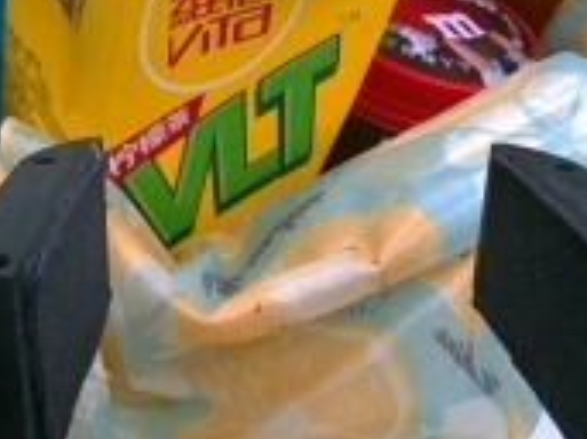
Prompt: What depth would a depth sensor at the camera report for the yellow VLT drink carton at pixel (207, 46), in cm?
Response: 12.8 centimeters

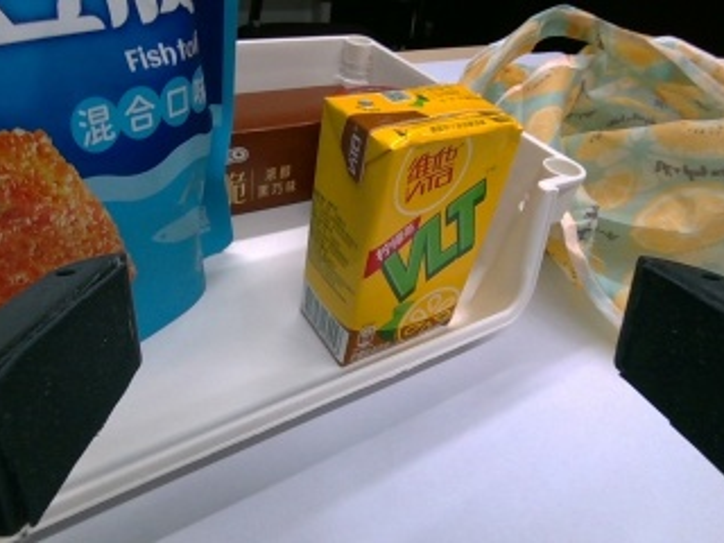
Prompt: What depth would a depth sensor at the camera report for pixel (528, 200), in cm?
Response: 21.9 centimeters

